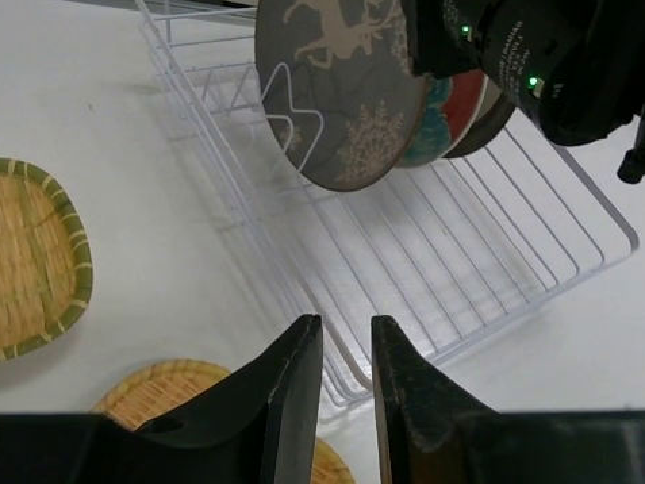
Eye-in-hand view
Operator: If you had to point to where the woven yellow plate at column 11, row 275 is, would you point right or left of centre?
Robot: left
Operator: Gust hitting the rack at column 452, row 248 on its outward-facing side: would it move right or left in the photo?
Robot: left
